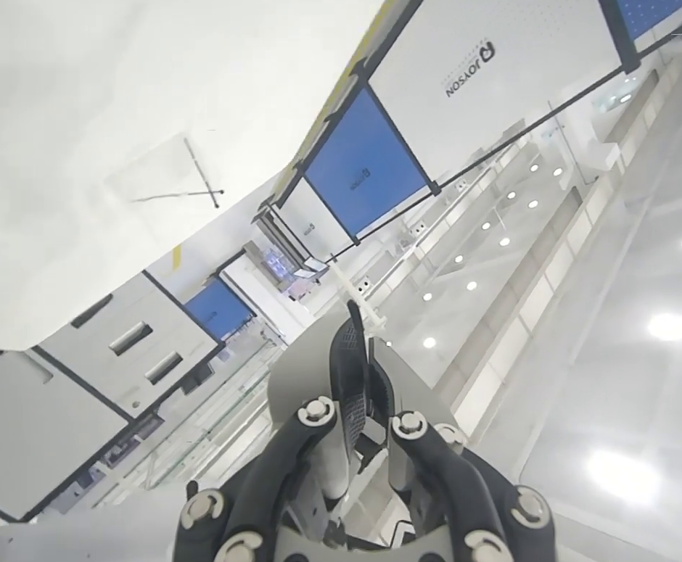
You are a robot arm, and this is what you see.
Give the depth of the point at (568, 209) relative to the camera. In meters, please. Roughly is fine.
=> Roughly 4.8 metres
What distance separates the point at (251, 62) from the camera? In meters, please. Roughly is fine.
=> Roughly 0.4 metres
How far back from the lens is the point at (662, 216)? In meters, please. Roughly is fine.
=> Roughly 3.7 metres
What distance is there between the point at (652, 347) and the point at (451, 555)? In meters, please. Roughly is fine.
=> Roughly 4.1 metres
